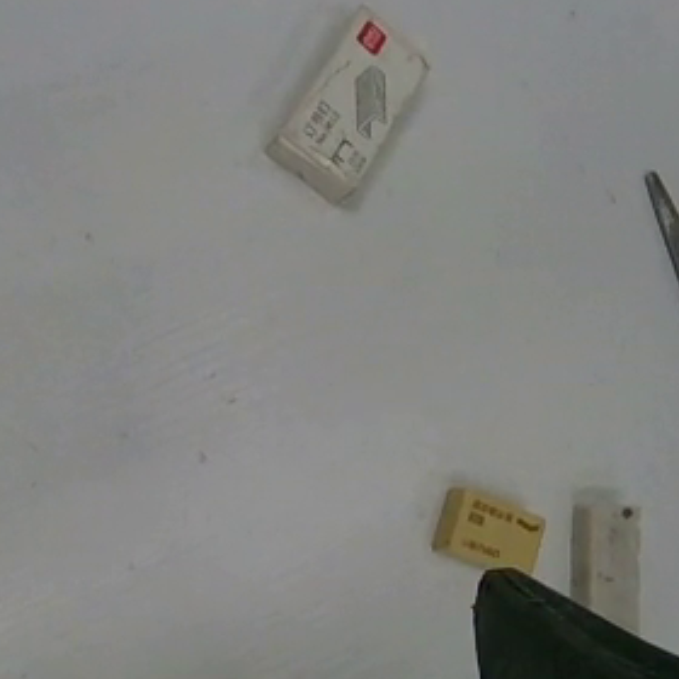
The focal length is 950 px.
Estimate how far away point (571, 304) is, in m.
0.333
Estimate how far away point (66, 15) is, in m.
0.283
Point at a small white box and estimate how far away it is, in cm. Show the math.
Position in the image: (352, 105)
Opposite edges: (303, 182), (401, 38)
Span in the image = √((401 - 303)² + (182 - 38)²) = 174 px
Real span ≈ 5.6 cm
Depth = focal length · real span / span in the image = 950 · 5.6 / 174 = 30.6 cm
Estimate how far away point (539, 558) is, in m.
0.324
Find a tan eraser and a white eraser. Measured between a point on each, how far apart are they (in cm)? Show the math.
Tan eraser: at (488, 522), depth ≈ 30.6 cm
White eraser: at (609, 556), depth ≈ 32.1 cm
Difference in the image plane ≈ 4.7 cm
Depth difference = 32.1 - 30.6 = 1.5 cm
Total distance = √(difference in the image plane² + depth difference²) = √(4.7² + 1.5²) = 4.9 cm
